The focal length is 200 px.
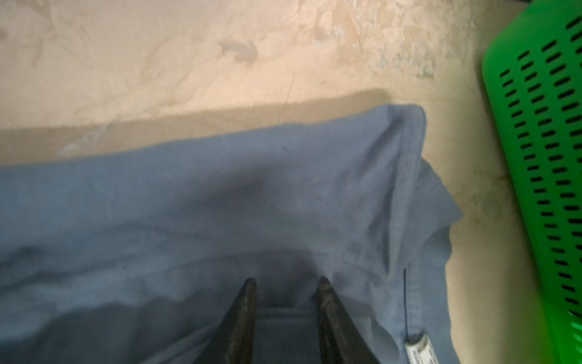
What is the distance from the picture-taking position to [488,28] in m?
0.182

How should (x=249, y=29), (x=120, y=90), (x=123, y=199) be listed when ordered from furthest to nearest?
(x=249, y=29) > (x=120, y=90) > (x=123, y=199)

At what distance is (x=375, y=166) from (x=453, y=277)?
0.093 meters

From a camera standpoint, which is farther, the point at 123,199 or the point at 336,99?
the point at 336,99

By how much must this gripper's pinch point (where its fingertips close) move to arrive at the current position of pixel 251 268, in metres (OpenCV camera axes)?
(-0.017, -0.009, 0.008)

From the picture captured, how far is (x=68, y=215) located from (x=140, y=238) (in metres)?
0.026

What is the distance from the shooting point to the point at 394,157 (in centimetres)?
11.5

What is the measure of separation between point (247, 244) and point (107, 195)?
6.2cm

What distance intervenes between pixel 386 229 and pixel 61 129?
0.558 ft

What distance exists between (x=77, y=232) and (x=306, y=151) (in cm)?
10.4

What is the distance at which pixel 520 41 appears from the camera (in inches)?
5.19

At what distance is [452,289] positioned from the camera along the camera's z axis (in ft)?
0.439

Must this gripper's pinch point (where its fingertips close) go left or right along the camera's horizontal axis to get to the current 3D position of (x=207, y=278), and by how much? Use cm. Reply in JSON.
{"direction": "left", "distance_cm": 3.7}

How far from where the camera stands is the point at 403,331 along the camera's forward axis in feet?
0.387

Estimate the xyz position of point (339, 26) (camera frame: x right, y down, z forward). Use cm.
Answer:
(3.7, -10.3, 14.5)

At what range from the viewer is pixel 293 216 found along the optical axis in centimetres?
11.0

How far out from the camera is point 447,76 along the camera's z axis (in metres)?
0.162

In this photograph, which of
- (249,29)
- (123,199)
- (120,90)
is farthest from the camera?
(249,29)

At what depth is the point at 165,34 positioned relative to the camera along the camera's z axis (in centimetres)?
11.6

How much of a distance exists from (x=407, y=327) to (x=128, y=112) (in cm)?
18.9

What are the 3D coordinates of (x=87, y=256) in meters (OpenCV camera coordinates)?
(-0.085, 0.031, 0.087)

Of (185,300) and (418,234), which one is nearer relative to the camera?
(185,300)

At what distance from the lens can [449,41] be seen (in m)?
0.169

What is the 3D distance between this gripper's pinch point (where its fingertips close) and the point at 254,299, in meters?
0.016

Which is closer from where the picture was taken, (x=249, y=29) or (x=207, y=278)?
(x=207, y=278)

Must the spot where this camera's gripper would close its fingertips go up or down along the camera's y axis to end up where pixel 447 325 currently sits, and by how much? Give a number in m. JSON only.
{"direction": "down", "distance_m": 0.035}

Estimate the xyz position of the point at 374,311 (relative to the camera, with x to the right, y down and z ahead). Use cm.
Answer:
(4.7, 6.6, 11.0)
